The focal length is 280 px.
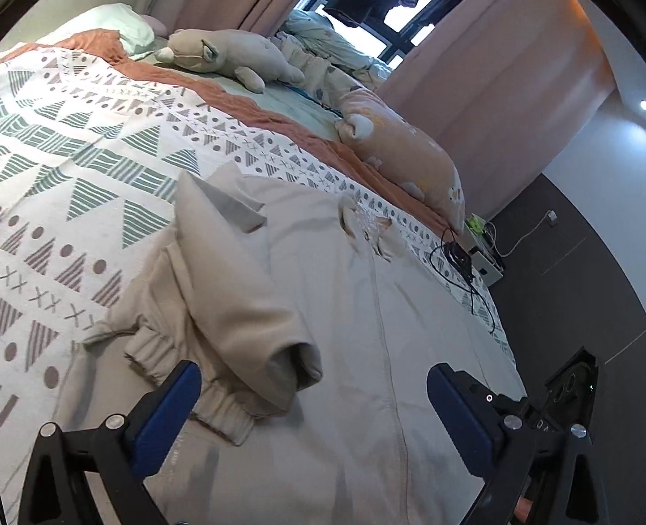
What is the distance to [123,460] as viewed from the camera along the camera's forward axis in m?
0.042

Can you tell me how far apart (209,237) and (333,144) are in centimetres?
67.0

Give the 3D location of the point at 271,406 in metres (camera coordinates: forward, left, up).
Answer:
(0.192, 0.039, -0.112)

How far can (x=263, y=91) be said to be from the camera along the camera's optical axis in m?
0.816

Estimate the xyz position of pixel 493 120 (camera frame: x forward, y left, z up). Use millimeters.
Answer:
(1172, -947, 805)

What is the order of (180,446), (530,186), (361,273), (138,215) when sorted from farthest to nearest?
(530,186) → (361,273) → (138,215) → (180,446)

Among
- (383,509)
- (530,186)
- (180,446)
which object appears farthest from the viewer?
(530,186)

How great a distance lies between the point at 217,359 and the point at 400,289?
358 millimetres

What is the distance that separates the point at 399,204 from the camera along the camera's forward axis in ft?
2.459

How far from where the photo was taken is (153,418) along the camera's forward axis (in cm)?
6.4

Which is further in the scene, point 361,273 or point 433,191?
point 433,191

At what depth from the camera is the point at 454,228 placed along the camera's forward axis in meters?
1.024

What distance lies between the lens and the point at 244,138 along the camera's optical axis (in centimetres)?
48.5

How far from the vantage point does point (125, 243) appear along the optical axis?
23.0cm

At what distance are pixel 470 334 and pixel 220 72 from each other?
1079 millimetres

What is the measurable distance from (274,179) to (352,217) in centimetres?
15.4

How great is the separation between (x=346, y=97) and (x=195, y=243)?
3.363ft

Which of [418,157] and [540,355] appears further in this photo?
[540,355]

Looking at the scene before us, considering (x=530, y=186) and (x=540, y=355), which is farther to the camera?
(x=530, y=186)

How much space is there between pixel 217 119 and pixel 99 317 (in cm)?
47.5

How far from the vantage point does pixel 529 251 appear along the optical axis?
137.1 cm

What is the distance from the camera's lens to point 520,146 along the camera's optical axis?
1.258m

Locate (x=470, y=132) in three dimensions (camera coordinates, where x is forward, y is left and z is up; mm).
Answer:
(1240, -810, 724)
